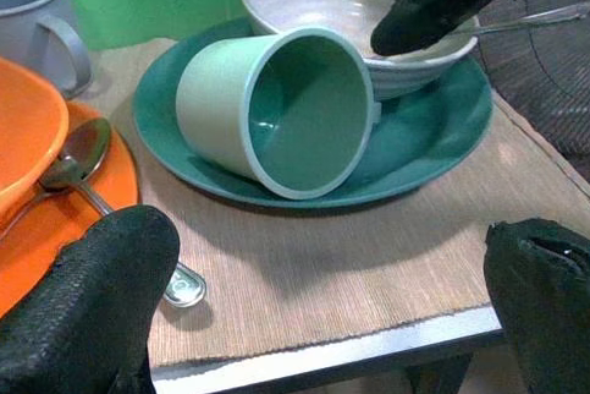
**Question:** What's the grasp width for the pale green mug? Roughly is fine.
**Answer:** The pale green mug: about 10 cm.

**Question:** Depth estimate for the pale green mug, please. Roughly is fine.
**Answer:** Depth: 29 cm.

